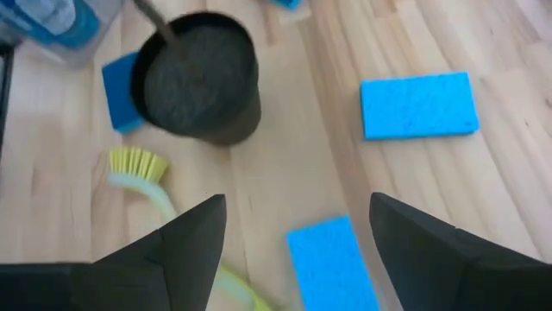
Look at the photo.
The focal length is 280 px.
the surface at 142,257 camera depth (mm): 59
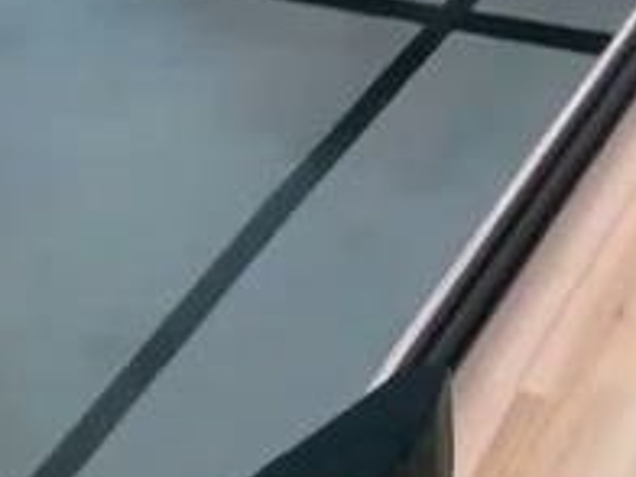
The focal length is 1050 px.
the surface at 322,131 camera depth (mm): 2146
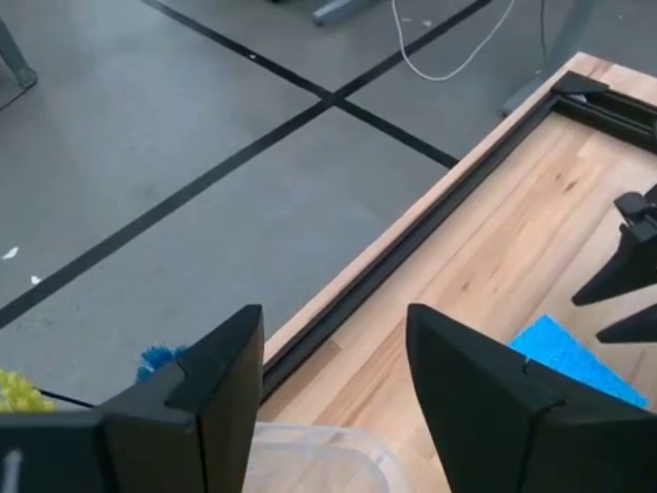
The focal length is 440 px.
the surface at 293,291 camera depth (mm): 1446
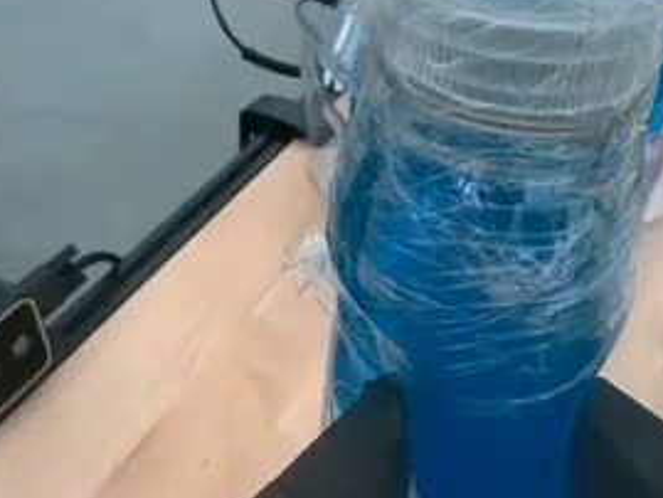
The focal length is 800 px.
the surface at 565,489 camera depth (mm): 96
